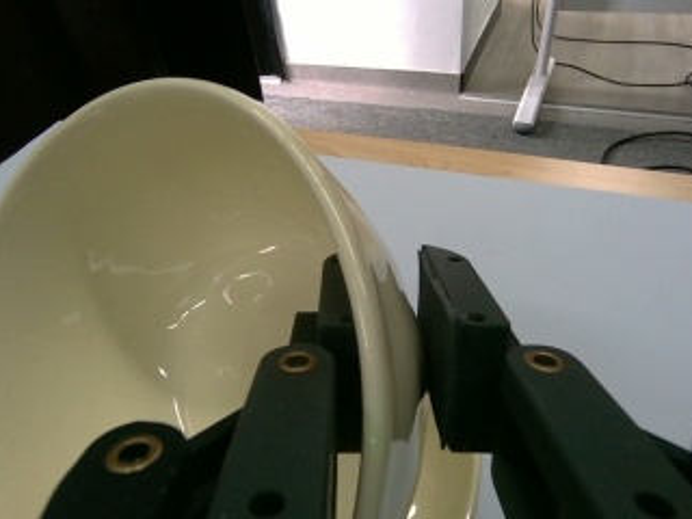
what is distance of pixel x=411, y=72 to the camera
182 centimeters
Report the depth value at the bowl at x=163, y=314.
18 centimeters
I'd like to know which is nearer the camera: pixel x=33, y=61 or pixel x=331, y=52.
pixel x=33, y=61
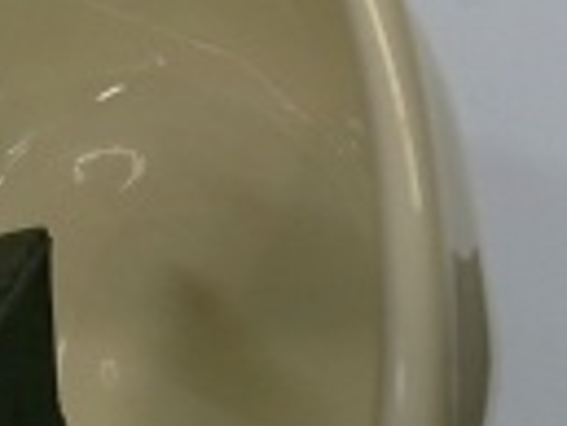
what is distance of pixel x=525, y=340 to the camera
22 centimeters
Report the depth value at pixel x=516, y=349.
22 centimeters
